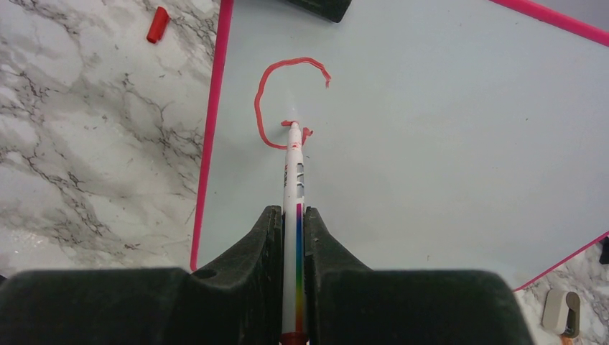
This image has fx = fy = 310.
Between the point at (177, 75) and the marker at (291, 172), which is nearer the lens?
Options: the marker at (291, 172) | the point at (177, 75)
the marker at (291, 172)
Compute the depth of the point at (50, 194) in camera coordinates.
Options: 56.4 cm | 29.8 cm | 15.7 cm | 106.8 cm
29.8 cm
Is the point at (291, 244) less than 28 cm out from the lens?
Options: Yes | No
Yes
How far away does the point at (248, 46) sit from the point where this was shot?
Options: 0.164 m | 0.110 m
0.164 m
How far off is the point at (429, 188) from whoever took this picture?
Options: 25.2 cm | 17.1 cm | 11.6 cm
25.2 cm
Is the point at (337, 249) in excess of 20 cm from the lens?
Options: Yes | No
No
